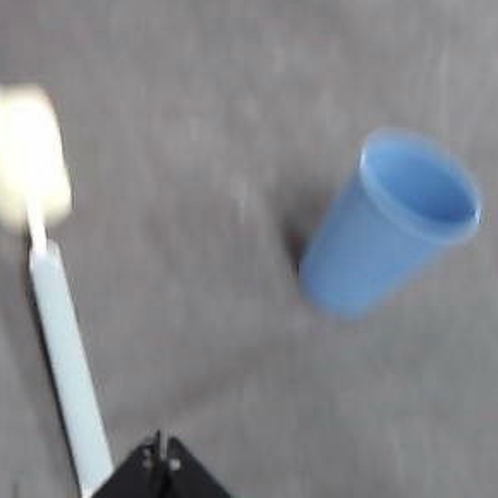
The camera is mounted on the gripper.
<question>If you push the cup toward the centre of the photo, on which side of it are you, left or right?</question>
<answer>Right</answer>
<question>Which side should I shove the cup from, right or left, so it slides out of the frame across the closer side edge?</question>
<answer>Left</answer>
